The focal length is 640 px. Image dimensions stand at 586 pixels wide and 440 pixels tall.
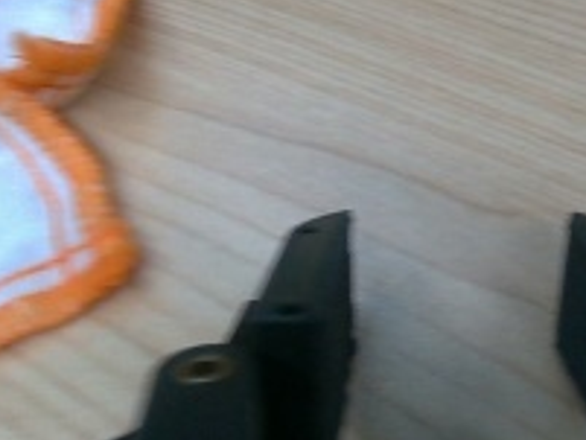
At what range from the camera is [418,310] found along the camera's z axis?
0.362ft

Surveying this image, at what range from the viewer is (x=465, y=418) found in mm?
99

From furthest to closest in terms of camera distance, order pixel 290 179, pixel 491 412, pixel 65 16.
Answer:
pixel 65 16
pixel 290 179
pixel 491 412

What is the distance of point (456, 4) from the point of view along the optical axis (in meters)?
0.148

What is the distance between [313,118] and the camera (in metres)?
0.136

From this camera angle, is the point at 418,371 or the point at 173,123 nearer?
the point at 418,371

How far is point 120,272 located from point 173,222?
14 mm

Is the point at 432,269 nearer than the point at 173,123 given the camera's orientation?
Yes

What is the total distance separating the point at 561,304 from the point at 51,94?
0.362ft

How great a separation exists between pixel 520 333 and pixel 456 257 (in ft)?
0.060

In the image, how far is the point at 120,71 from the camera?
15.1 cm

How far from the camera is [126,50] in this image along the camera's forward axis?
15.4 centimetres

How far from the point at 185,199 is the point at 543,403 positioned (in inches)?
3.05

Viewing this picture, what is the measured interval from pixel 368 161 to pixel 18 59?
0.076m

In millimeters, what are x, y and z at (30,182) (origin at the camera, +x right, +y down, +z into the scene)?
(-51, -7, 136)

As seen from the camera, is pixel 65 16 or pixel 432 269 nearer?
pixel 432 269

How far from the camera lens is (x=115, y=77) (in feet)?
0.494

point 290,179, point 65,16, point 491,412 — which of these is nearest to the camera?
point 491,412

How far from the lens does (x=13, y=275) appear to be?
12.5cm

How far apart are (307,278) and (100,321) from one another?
0.184ft

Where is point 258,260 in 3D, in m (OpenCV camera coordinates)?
(-0.006, 0.008, 0.121)

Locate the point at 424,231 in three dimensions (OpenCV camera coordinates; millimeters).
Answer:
(25, 2, 118)

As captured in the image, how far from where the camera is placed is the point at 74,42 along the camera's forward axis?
0.471ft
